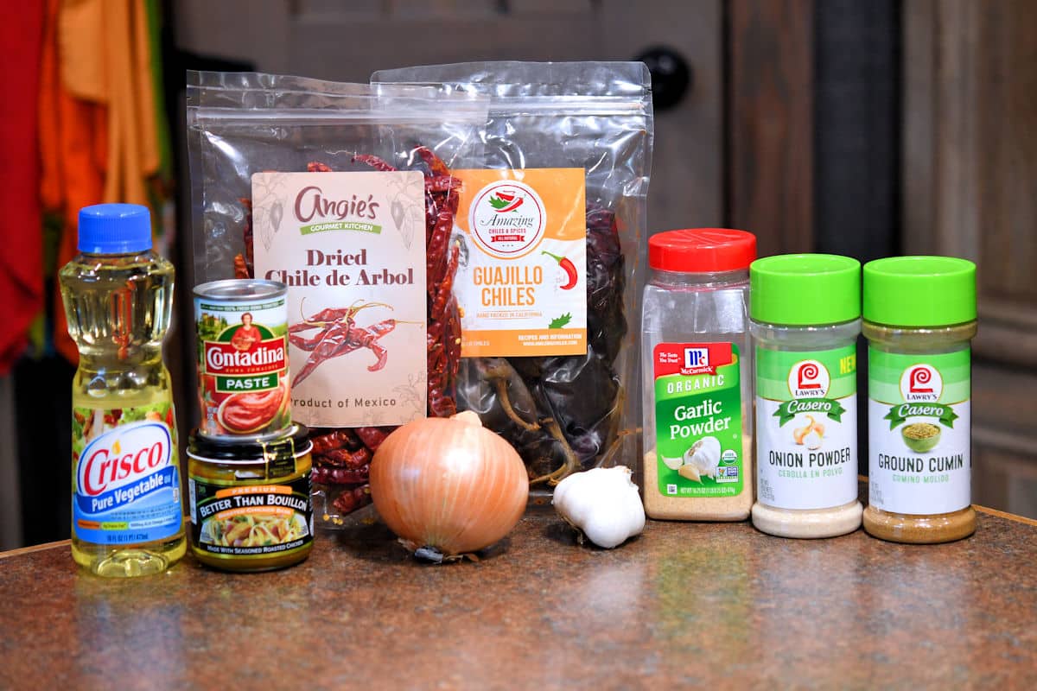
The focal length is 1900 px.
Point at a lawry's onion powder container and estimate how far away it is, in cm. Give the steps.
Location: (804, 393)
Opposite edges: (804, 254), (807, 535)
Span in the image = sqrt((807 - 804)**2 + (535 - 254)**2) = 281 px
Physical span ~ 15.9 cm
Depth = focal length * physical span / span in the image = 1900 * 15.9 / 281 = 107.5 cm
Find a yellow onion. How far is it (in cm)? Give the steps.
Location: (447, 484)
Opposite edges: (370, 472), (525, 499)
Span in the image = sqrt((525 - 370)**2 + (499 - 472)**2) = 157 px
Physical span ~ 8.7 cm
Depth = focal length * physical span / span in the image = 1900 * 8.7 / 157 = 105.3 cm
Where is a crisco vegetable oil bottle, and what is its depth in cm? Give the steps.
Location: (123, 396)
Opposite edges: (113, 204), (129, 574)
Span in the image = sqrt((129 - 113)**2 + (574 - 204)**2) = 370 px
Physical span ~ 20.4 cm
Depth = focal length * physical span / span in the image = 1900 * 20.4 / 370 = 104.8 cm
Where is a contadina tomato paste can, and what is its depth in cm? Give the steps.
Location: (242, 358)
Opposite edges: (239, 279), (248, 436)
Span in the image = sqrt((248 - 239)**2 + (436 - 279)**2) = 157 px
Physical span ~ 8.6 cm
Depth = focal length * physical span / span in the image = 1900 * 8.6 / 157 = 104.1 cm
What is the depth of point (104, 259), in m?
1.060
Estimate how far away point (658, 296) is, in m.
1.111
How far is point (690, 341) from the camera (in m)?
1.103
